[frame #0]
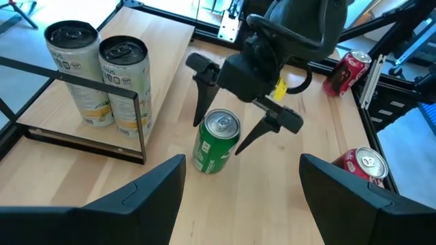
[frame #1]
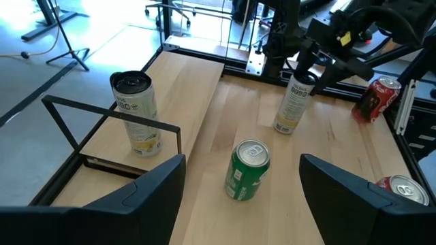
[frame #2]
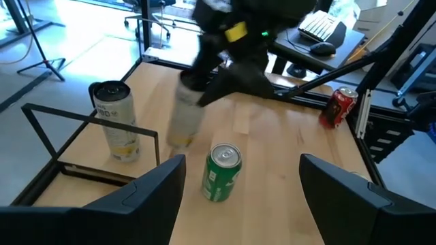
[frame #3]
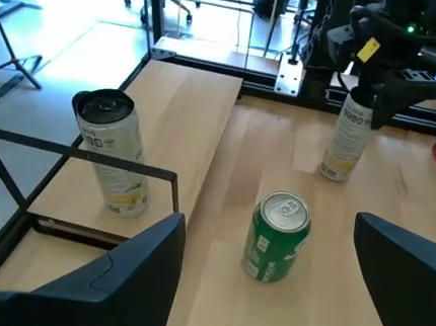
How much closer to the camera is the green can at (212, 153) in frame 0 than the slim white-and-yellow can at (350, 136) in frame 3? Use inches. 5.7 inches
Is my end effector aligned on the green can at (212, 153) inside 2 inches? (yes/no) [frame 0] no
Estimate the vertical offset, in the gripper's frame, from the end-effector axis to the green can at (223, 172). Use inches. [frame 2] 5.8 inches down
